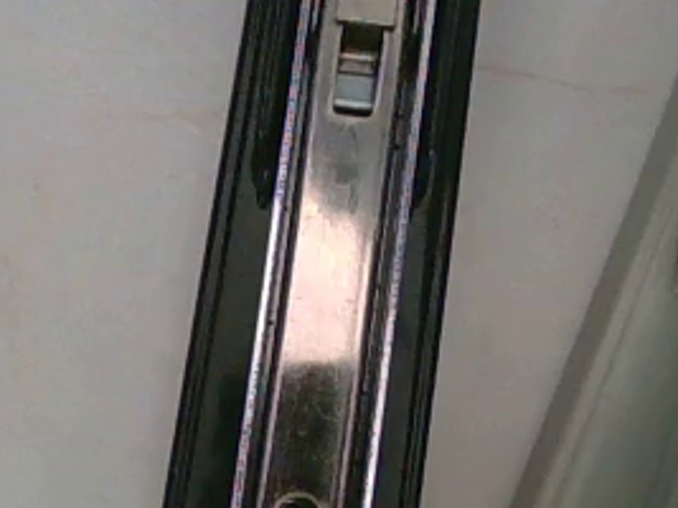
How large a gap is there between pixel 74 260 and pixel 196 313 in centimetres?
2.4

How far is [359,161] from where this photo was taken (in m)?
0.119

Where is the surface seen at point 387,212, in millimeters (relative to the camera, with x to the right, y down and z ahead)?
(5, -4, 118)

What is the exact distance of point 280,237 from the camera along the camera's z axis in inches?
4.59

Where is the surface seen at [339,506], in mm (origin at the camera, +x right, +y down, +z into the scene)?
(0, 29, 111)

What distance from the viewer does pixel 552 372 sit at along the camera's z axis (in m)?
0.143

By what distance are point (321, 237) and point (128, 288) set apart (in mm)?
39

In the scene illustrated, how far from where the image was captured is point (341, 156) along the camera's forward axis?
0.392 feet

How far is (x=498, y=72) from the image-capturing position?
0.150 m

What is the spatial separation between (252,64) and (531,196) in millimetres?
45

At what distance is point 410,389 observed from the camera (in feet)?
0.407

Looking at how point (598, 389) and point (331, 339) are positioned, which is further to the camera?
point (598, 389)

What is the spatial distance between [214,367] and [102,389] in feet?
0.079

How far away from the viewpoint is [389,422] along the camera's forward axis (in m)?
0.119

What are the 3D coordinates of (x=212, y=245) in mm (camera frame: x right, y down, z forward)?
(-17, -1, 132)

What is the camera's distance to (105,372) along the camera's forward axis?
0.141 meters

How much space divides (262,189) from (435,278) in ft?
0.080

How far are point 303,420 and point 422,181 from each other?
33mm

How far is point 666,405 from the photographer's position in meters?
0.129

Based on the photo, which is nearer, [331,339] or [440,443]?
[331,339]

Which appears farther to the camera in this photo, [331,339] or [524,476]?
[524,476]
